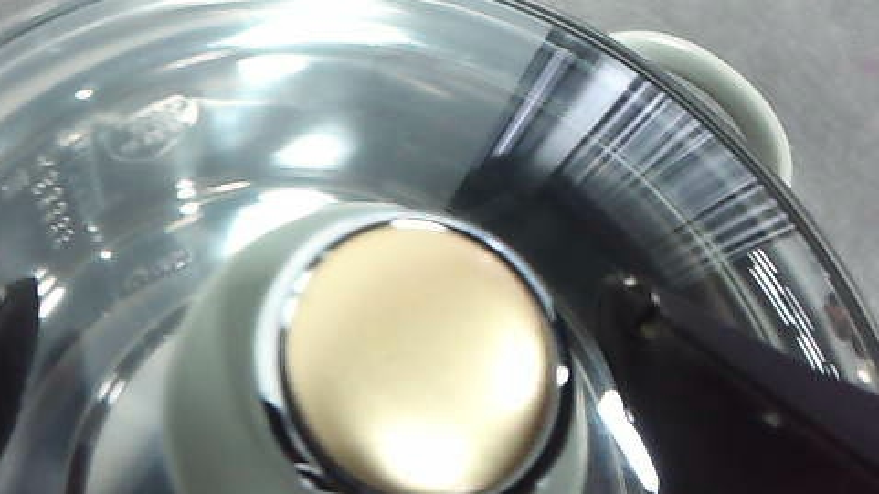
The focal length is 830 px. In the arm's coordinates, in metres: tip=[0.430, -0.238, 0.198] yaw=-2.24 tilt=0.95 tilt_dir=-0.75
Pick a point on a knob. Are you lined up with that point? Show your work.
Knob: at (419, 370)
Where the gripper would land, going straight down: (321, 300)
Error right in the image ≈ 0.013 m
Error up in the image ≈ -0.014 m
Image right, in the arm's axes = (cos(yaw), sin(yaw)) = (cos(-2.24), sin(-2.24)) = (-0.620, -0.784)
Image up, in the arm's axes = (-sin(yaw), cos(yaw)) = (0.784, -0.620)
Move = error right × image right + error up × image up = 0.013 × (-0.620, -0.784) + (-0.014) × (0.784, -0.620) = (-0.019, -0.002) m
Target = tip + move = (0.430, -0.238) + (-0.019, -0.002) = (0.411, -0.240) m
Length of the move = √((-0.019)² + (-0.002)²) = 0.019 m
Lined up (within 0.02 m)? 0.019 < 0.02, so yes
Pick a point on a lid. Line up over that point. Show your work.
Lid: at (183, 134)
Where the gripper would land, going straight down: (321, 300)
Error right in the image ≈ -0.031 m
Error up in the image ≈ 0.075 m
Image right, in the arm's axes = (cos(yaw), sin(yaw)) = (cos(-2.24), sin(-2.24)) = (-0.620, -0.784)
Image up, in the arm's axes = (-sin(yaw), cos(yaw)) = (0.784, -0.620)
Move = error right × image right + error up × image up = -0.031 × (-0.620, -0.784) + 0.075 × (0.784, -0.620) = (0.078, -0.022) m
Target = tip + move = (0.430, -0.238) + (0.078, -0.022) = (0.508, -0.260) m
Length of the move = √(0.078² + (-0.022)²) = 0.081 m
Already lined up (within 0.02 m)? 0.081 ≥ 0.02, so no
